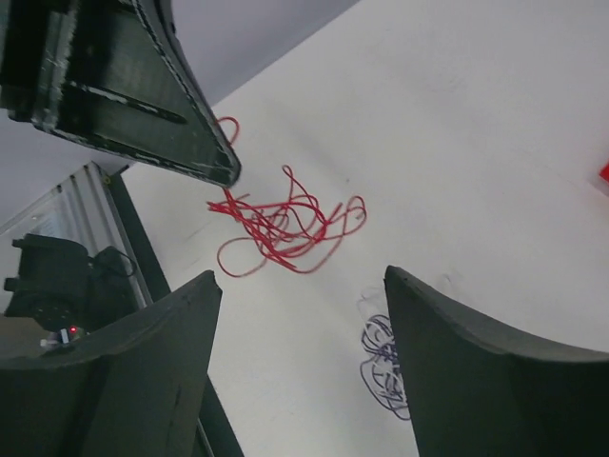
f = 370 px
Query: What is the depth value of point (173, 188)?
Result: 574 millimeters
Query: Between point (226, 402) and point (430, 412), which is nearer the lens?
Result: Point (430, 412)
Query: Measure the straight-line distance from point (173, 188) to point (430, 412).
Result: 543 millimeters
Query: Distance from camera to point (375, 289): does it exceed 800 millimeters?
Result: No
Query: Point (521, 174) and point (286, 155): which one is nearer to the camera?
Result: Point (521, 174)
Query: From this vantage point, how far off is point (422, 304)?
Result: 106 millimeters
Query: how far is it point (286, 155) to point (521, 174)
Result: 298 millimeters
